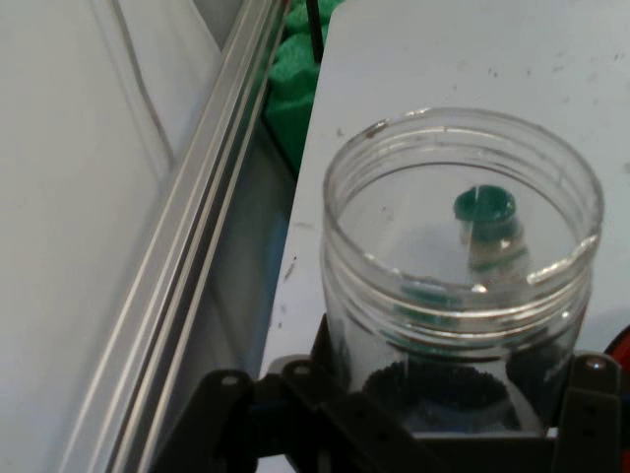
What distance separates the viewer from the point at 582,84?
0.537 metres

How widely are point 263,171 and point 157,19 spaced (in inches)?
13.07

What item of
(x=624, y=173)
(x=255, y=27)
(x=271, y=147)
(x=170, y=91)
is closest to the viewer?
(x=624, y=173)

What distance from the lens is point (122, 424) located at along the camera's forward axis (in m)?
0.484

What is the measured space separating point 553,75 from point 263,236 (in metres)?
0.566

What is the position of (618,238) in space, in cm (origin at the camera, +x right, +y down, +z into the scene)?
(21.0, 0.1, 41.5)

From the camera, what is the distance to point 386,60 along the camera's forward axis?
2.266ft

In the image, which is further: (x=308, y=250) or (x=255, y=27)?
(x=255, y=27)

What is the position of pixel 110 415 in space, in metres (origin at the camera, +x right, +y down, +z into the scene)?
(-0.168, 0.147, 0.494)

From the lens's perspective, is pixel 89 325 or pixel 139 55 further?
pixel 139 55

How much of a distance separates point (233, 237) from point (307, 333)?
0.458 meters

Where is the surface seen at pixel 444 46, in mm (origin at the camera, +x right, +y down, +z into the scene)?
(144, -211, 663)

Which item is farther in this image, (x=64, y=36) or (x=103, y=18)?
(x=103, y=18)

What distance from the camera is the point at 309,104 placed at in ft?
2.910

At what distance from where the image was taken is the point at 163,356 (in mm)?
546

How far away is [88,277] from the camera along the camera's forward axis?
0.593 m

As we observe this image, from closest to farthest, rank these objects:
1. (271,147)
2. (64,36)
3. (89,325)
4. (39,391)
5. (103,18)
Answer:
(39,391) → (89,325) → (64,36) → (103,18) → (271,147)

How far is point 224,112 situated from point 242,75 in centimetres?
8.7

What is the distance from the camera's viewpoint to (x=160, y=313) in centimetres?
56.1

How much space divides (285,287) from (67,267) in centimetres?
22.2

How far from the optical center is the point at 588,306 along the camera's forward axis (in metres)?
0.390

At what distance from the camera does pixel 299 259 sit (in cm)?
52.4

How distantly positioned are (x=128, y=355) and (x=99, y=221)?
164 millimetres
